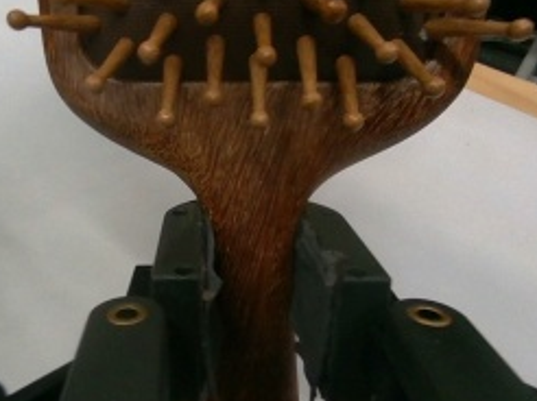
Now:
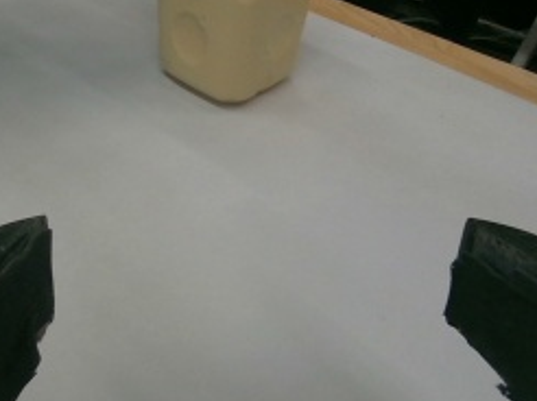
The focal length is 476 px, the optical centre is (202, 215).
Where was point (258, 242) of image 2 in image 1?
hidden
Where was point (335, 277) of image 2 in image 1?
hidden
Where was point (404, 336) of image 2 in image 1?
hidden
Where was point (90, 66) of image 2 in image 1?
hidden
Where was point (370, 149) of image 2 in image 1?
[397, 183]
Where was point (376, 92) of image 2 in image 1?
hidden
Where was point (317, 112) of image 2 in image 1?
hidden
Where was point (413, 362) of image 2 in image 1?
out of view
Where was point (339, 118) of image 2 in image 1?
hidden
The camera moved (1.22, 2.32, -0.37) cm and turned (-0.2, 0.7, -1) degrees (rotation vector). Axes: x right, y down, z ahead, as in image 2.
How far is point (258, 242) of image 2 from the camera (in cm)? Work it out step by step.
Same point in image 1: hidden, so can't triangulate
Estimated depth ≈ 24.4 cm
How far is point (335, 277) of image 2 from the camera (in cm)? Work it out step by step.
Same point in image 1: hidden, so can't triangulate
Estimated depth ≈ 23.2 cm
